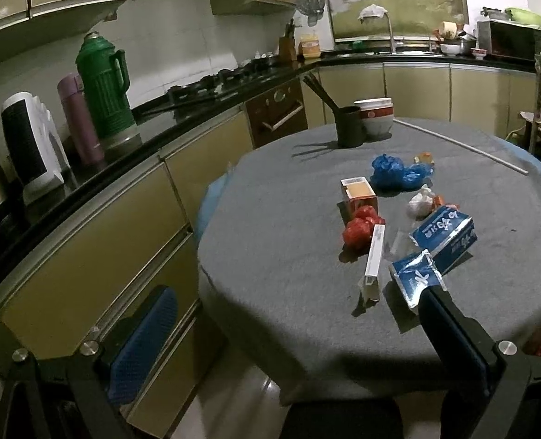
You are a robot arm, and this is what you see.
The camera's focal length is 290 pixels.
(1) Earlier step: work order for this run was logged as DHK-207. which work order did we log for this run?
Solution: The work order logged was DHK-207.
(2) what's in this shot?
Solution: A kitchen with a dark counter along the left and a grey table holding crumpled wrappers, small packets and a tub, with gripper fingers at the bottom corners.
(3) Estimate how far from the lens the round tabletop at (504, 258) is. No need to be exact.
Solution: about 30 cm
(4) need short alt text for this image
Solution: Gripper view of a cluttered kitchen table
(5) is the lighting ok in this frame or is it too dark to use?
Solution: bright enough, usable
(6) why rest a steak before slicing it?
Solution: so it keeps more of its juices
